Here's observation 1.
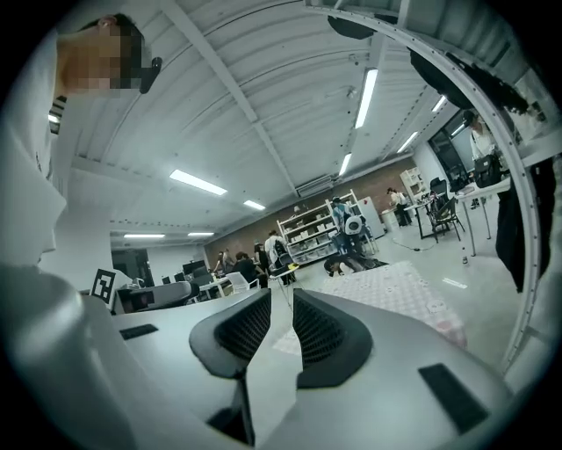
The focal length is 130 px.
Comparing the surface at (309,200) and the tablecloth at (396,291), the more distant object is the surface at (309,200).
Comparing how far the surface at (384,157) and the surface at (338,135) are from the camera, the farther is the surface at (384,157).
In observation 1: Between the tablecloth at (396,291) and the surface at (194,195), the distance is 3.66 metres.
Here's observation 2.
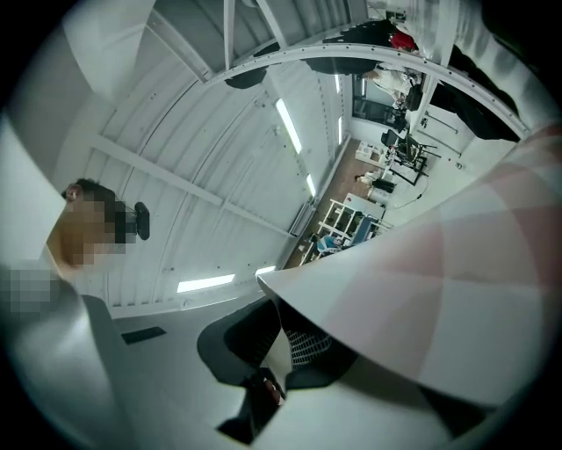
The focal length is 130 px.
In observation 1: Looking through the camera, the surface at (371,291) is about 0.58 metres away.
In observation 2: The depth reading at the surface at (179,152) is 1.15 metres.
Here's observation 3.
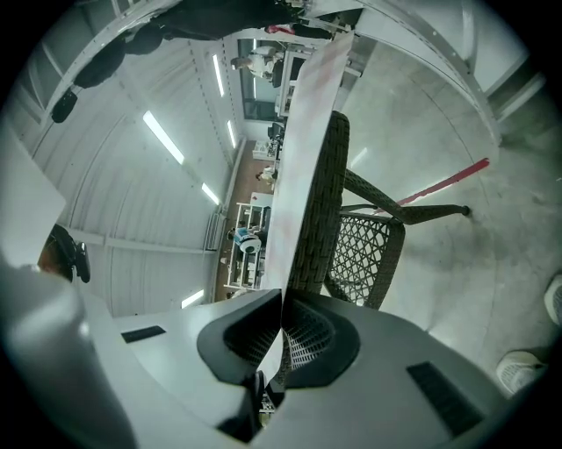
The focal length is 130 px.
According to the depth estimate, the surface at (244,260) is 4.31 metres from the camera.
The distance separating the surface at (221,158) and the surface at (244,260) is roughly 3.78 metres.
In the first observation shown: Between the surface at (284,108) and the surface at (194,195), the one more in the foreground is the surface at (284,108).
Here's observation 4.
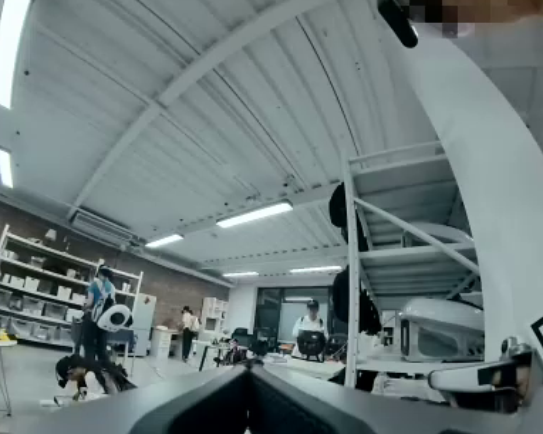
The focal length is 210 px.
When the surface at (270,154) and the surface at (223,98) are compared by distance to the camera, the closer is the surface at (223,98).
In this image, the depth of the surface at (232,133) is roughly 2.19 metres.
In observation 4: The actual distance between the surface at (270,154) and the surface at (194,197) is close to 1.43 metres.
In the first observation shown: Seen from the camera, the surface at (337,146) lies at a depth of 2.98 metres.
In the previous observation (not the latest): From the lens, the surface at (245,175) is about 4.97 metres away.
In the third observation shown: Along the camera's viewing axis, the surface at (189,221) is 3.17 metres out.
